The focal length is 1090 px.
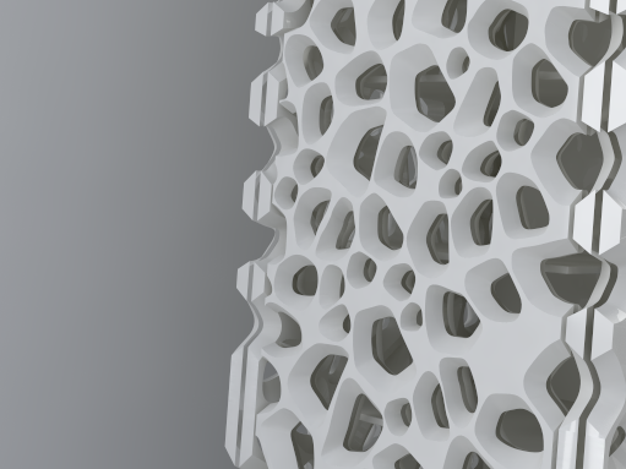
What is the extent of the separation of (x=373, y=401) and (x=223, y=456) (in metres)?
1.92

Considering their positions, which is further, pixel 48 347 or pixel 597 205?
pixel 48 347

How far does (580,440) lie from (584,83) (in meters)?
0.82

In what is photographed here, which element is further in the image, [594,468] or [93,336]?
[93,336]

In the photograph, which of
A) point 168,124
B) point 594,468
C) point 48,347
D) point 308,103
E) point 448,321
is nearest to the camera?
point 594,468

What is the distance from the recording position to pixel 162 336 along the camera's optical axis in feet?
14.3

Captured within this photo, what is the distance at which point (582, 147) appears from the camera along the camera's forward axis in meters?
3.51

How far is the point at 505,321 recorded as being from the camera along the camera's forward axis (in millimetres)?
2599

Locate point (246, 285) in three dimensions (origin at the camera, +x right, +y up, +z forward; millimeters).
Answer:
(-194, -152, 3241)

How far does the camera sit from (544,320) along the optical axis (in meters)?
2.51

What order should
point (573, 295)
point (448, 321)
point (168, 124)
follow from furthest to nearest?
point (168, 124) → point (573, 295) → point (448, 321)

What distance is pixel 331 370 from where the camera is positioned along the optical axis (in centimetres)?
359

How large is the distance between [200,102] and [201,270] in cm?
68

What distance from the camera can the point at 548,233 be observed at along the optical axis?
98.9 inches

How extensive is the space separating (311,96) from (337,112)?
13cm

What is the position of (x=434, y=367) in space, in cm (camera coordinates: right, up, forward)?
(31, -34, 274)

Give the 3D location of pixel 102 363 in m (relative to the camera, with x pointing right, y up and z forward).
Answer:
(-0.79, -0.48, 4.18)

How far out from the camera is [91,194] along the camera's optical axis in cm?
408

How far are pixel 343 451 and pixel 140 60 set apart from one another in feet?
6.17

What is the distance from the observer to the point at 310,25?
10.1ft

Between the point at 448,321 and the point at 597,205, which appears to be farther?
the point at 448,321

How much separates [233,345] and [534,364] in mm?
2278

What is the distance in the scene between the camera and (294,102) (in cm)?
312
